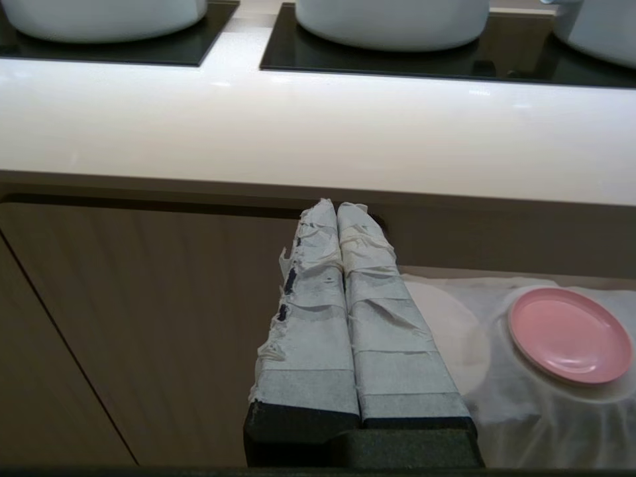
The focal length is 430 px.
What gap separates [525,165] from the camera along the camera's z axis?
449 mm

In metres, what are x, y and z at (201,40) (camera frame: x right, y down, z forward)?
(-0.190, -0.321, 0.693)

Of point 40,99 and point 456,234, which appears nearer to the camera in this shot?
point 456,234

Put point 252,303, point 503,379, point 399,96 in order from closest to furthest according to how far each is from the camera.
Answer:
1. point 252,303
2. point 399,96
3. point 503,379

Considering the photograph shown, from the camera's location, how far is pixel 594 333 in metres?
0.809

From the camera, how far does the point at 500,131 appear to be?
0.505 m

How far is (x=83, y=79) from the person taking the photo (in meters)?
0.562

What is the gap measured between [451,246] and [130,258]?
34.7 centimetres

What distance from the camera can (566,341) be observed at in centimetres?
80.1

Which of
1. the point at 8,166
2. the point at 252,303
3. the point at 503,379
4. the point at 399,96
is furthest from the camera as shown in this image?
the point at 503,379

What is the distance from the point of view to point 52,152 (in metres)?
0.424

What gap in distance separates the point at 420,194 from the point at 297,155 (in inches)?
5.11

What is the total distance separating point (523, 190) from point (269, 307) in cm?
29.9

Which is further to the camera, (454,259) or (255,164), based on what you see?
(454,259)

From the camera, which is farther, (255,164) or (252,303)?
(252,303)

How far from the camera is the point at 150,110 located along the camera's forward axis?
0.502 m

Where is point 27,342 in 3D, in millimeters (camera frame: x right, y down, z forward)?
(-408, 145, 582)

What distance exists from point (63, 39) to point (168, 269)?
42.4 centimetres

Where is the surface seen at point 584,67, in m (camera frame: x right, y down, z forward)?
(0.403, -0.260, 0.671)

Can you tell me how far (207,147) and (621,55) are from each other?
619mm

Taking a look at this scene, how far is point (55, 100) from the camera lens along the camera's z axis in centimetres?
51.2

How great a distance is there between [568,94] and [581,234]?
257 mm

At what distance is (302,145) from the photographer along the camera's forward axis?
457 mm
